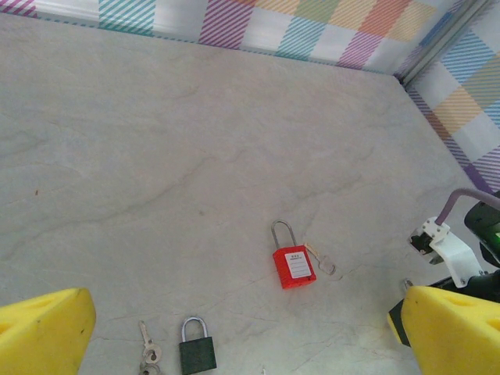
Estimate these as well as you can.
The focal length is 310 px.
> To end up at the small key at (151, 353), should the red padlock at (294, 267) be nudged left or right?
A) left
B) right
A
> The red padlock at (294, 267) stays where it is. Does the black padlock at (197, 351) need to move up or down in the image to get there?
A) down
B) up
B
> If the robot picked up the red padlock at (294, 267) and carried it over to the small key, would it move up or down in the image?
A) down
B) up
A
> To reach the red padlock at (294, 267), does the black padlock at (197, 351) need to go left or right, judging by the image?
A) left
B) right
B
